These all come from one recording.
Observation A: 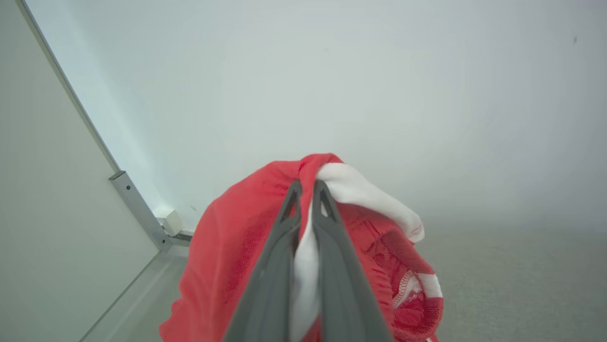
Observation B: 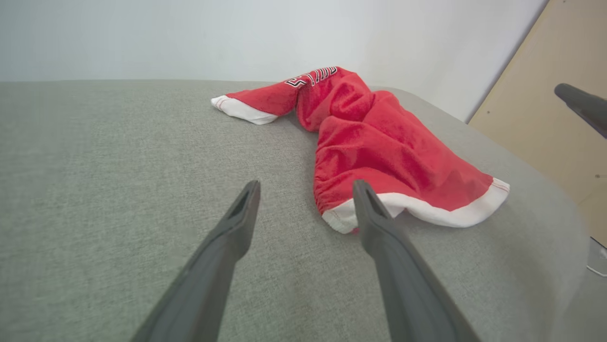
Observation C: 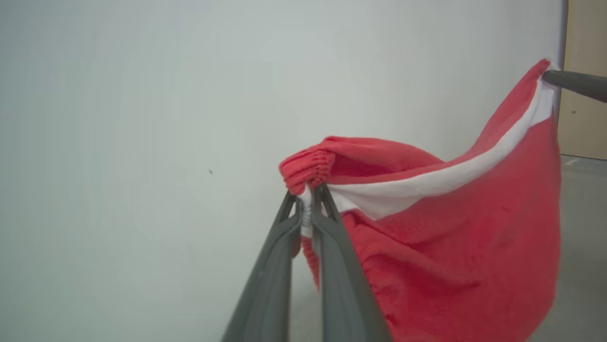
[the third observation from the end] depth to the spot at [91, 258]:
576 millimetres
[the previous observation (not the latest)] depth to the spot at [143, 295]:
121 millimetres
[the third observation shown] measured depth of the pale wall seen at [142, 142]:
333 millimetres
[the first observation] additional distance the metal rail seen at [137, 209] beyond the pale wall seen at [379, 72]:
267 millimetres
